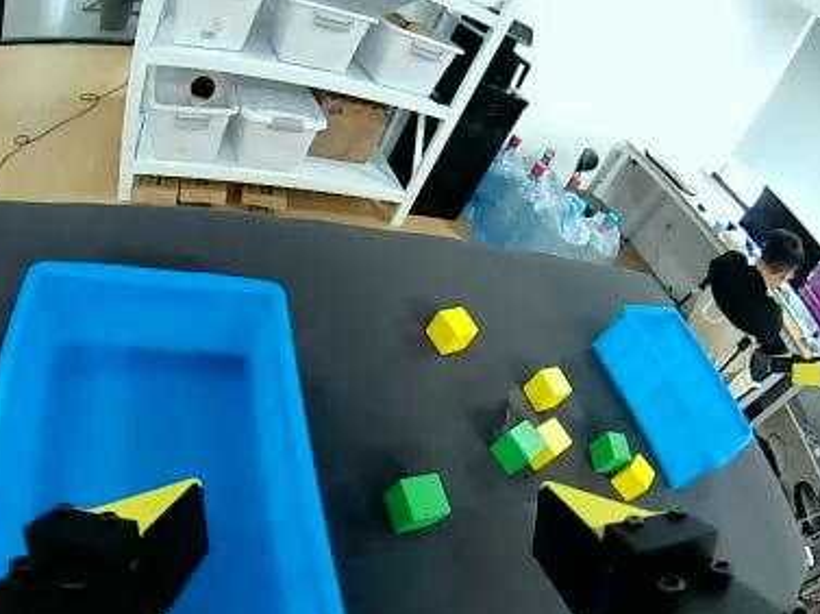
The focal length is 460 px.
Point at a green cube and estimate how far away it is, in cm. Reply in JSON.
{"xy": [418, 501], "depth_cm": 28.1}
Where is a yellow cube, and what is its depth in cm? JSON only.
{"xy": [451, 332], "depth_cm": 41.0}
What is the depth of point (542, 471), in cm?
37.2
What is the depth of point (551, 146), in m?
2.392
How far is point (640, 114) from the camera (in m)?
2.315
